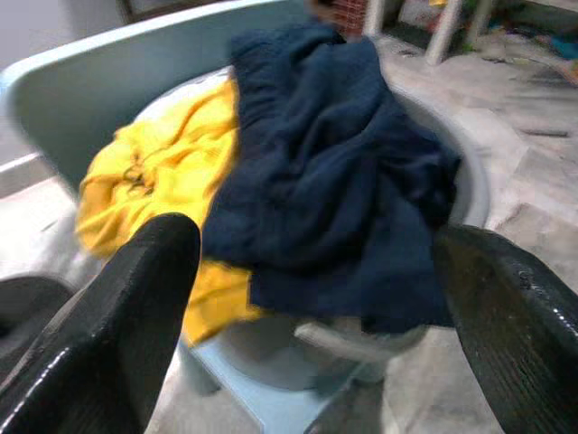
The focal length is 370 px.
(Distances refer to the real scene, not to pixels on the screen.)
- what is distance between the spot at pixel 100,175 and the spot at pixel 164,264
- 23.2 centimeters
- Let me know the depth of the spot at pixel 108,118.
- 36.4 centimeters
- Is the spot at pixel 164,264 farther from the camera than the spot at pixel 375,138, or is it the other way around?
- The spot at pixel 375,138
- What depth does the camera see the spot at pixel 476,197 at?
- 29.8 centimeters
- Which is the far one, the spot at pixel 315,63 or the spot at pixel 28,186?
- The spot at pixel 28,186
